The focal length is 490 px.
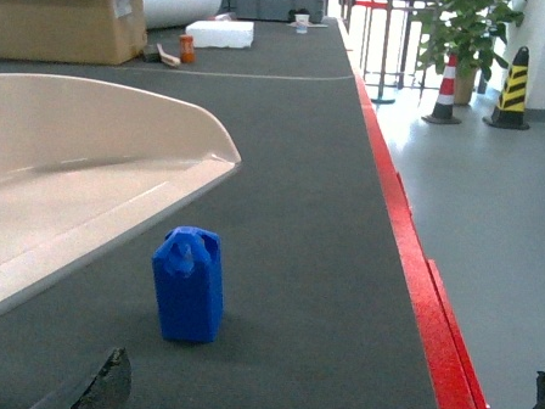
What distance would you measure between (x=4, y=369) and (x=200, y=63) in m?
1.38

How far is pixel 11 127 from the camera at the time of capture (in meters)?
0.33

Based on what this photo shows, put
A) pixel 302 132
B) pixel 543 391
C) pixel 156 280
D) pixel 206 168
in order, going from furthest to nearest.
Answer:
pixel 302 132 > pixel 156 280 > pixel 206 168 > pixel 543 391

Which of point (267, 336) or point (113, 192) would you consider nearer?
point (113, 192)

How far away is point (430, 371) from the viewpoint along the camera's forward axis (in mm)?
382

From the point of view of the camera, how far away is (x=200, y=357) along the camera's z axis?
1.297ft

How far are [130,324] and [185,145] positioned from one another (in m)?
0.19

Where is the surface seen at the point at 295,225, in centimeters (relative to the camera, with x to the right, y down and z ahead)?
(2.9, 2.8, 62.5)

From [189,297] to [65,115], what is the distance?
16.3cm

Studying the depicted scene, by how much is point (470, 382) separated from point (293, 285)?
19.0cm

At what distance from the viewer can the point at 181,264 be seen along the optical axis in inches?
15.12

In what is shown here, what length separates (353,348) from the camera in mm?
407

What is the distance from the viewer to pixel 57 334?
16.52 inches

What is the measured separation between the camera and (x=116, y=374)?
93 mm

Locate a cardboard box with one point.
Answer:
(55, 12)

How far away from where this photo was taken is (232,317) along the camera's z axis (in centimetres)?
44.3

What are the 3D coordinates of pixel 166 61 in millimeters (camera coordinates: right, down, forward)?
(-335, -450, 1578)

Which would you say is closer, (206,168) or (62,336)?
(206,168)
